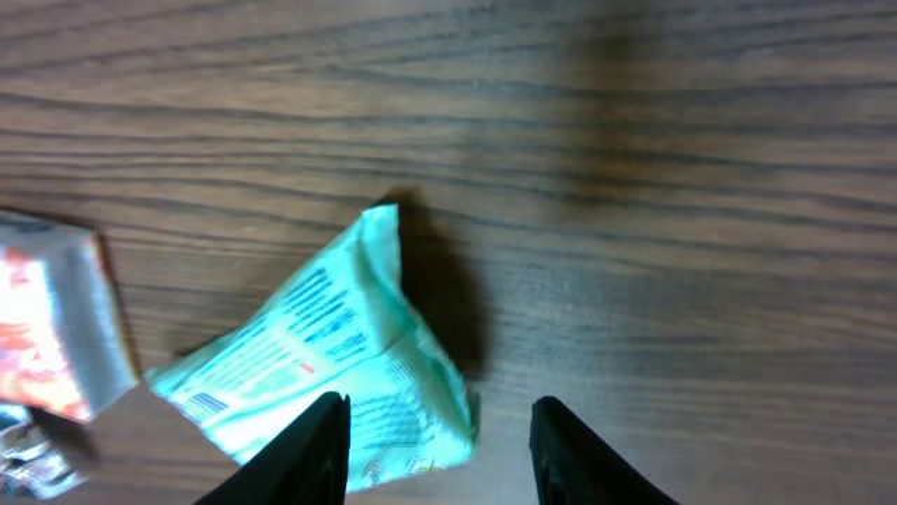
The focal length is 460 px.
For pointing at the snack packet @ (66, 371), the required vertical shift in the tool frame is down.
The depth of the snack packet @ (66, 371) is 0.163 m.
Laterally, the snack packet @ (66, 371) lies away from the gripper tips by 0.137 m to the left.
